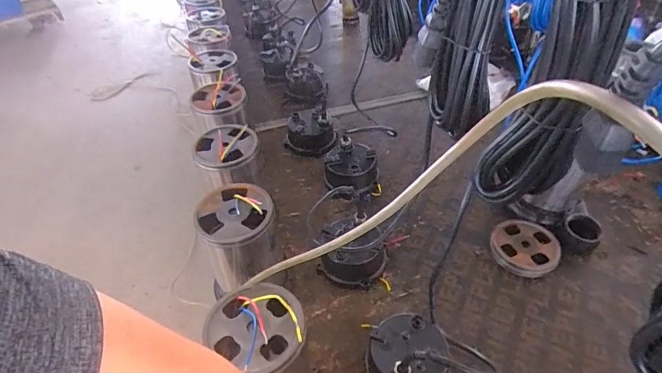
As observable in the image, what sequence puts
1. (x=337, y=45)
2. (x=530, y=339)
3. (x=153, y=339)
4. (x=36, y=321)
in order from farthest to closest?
1. (x=337, y=45)
2. (x=530, y=339)
3. (x=153, y=339)
4. (x=36, y=321)

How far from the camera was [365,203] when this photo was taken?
2.910 feet

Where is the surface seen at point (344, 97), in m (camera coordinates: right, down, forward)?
(0.037, -0.246, 1.128)

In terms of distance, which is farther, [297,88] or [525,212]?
[297,88]

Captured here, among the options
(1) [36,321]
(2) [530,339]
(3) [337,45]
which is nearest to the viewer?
(1) [36,321]

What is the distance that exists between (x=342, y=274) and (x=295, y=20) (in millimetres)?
839

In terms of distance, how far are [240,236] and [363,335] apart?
266 millimetres

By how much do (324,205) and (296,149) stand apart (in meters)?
0.21

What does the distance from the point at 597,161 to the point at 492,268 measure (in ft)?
1.89

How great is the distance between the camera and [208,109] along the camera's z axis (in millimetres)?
837

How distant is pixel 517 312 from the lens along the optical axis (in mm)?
675

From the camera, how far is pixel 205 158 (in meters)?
0.70

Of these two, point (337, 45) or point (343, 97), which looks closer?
point (343, 97)

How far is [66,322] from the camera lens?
0.678 ft

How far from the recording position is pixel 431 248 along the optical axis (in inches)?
30.74

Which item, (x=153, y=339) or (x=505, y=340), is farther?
(x=505, y=340)

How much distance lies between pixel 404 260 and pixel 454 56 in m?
0.43

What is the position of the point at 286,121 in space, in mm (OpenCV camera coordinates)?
(-117, -170, 1067)

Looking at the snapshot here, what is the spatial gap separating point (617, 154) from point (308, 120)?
2.725 feet

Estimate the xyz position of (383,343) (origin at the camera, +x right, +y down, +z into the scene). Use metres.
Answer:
(0.076, 0.228, 0.589)

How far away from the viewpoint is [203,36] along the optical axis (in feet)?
3.52

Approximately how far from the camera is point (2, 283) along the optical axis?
7.79 inches

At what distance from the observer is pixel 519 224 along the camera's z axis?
2.575ft
